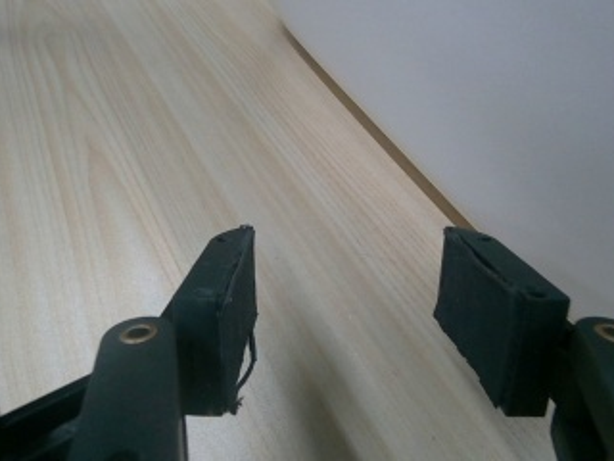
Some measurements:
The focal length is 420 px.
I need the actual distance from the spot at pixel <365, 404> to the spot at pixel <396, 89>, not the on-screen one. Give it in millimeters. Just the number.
105

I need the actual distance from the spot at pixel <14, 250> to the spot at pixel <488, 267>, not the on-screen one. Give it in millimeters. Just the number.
168

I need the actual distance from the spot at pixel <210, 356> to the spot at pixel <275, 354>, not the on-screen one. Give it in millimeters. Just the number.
63

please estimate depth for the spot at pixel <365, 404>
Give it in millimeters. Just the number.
124

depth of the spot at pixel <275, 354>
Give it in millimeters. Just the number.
133

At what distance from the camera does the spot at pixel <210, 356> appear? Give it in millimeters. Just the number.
73

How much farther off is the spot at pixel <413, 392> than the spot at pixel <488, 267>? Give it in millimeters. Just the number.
47

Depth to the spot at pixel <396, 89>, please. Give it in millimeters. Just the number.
146

